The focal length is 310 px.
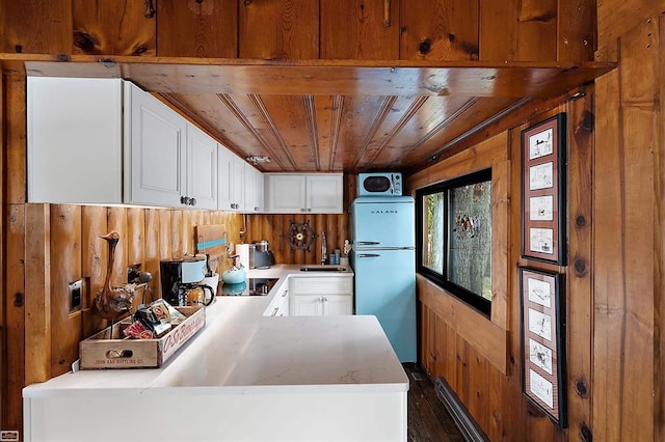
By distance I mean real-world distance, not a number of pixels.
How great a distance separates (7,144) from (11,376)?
0.85m

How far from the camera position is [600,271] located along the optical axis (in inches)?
42.8

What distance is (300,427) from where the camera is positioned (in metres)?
1.18

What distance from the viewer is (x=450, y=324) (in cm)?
244

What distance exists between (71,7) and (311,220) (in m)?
3.10

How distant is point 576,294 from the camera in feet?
3.98

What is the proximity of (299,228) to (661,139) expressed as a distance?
339cm

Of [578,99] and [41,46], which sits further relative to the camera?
[578,99]

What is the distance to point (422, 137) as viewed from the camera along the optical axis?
216cm

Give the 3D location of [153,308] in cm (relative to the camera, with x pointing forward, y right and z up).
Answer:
(143, -83, -41)

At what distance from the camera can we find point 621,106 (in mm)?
1010

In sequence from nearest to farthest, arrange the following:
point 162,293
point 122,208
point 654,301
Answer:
point 654,301
point 122,208
point 162,293

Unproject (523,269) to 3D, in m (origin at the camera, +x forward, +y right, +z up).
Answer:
(1.51, 0.93, -0.24)

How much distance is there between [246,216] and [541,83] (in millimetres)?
3273

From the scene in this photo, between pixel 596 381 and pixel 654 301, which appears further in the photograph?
pixel 596 381

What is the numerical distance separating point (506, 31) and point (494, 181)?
918 millimetres

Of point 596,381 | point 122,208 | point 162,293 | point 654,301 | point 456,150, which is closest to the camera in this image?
point 654,301

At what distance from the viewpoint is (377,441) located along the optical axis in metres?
1.18

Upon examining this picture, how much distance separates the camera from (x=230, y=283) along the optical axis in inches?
109

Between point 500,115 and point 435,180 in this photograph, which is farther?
point 435,180

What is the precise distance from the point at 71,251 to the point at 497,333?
2.09 metres

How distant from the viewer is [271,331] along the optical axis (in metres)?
1.65

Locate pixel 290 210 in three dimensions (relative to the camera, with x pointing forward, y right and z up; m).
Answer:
(3.66, -0.50, 0.13)
